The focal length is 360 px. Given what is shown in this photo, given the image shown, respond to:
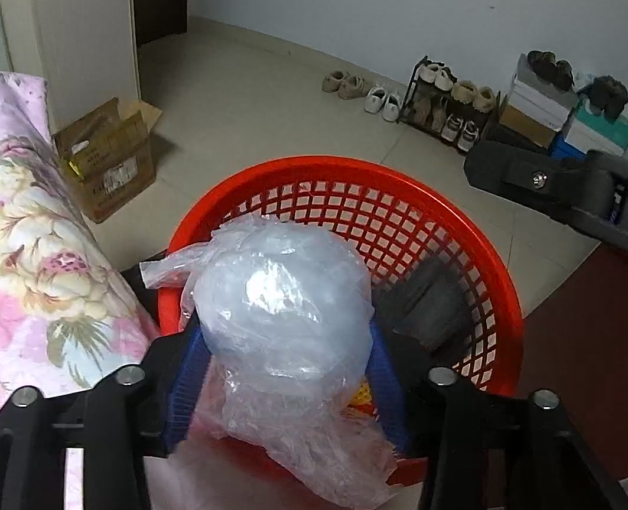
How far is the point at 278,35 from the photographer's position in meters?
1.798

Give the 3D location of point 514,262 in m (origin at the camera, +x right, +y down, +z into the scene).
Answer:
(0.735, 0.042, 1.189)

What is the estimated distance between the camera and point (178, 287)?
0.163 metres

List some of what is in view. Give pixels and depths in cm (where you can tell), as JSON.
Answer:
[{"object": "crumpled clear plastic bag", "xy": [283, 310]}, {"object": "red basket", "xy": [490, 275], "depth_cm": 22.2}]

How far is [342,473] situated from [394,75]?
1.895 m

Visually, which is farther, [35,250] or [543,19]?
[543,19]

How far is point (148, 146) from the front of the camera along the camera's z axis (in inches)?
38.51

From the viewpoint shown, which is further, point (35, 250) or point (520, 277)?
point (520, 277)

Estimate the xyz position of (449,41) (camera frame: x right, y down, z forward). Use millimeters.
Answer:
(657, -969, 1400)

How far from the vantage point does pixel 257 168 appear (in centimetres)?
22.8

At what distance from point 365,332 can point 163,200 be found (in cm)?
108.5

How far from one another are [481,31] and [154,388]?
1.777 metres

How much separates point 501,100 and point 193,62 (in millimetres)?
1564

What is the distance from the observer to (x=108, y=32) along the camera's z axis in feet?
2.476

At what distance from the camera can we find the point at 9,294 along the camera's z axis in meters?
0.121

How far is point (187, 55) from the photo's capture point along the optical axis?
169.4 centimetres

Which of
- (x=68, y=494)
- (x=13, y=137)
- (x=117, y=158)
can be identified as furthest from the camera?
(x=117, y=158)

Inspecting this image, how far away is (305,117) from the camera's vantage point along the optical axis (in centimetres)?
146.7
